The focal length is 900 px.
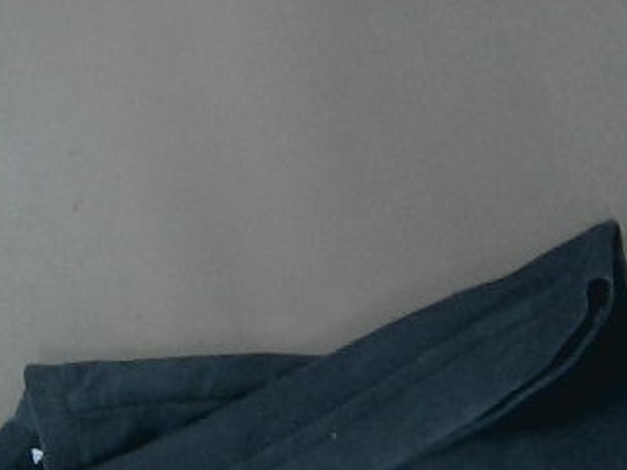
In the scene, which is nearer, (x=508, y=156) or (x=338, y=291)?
(x=508, y=156)

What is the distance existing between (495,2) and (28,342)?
0.693 feet

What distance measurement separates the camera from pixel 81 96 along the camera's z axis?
0.340 m

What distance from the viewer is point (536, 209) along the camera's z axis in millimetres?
250

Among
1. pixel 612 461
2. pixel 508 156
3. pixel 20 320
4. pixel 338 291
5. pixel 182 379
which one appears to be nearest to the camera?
pixel 612 461

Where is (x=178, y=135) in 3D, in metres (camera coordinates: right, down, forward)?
(-0.047, -0.034, 0.315)

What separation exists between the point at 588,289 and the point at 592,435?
0.128ft

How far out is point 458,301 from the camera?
250mm

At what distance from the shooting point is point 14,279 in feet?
1.152

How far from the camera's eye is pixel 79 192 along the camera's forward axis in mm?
337

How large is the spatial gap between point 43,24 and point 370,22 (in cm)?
14.2

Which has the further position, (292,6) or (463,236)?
(292,6)

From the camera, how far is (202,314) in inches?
12.01

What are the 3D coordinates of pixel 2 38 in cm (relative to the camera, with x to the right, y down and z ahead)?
(-12.3, -7.8, 36.3)

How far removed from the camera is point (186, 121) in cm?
31.4

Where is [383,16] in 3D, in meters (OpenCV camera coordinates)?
(0.021, -0.067, 0.279)

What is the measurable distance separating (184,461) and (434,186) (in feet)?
0.404

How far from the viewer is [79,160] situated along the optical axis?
1.109ft

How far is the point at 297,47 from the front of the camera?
0.293 m

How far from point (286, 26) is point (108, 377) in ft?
0.445

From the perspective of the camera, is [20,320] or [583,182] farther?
[20,320]

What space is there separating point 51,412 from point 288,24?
6.50 inches

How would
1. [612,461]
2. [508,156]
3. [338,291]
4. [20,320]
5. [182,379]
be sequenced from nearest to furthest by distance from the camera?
[612,461], [508,156], [338,291], [182,379], [20,320]
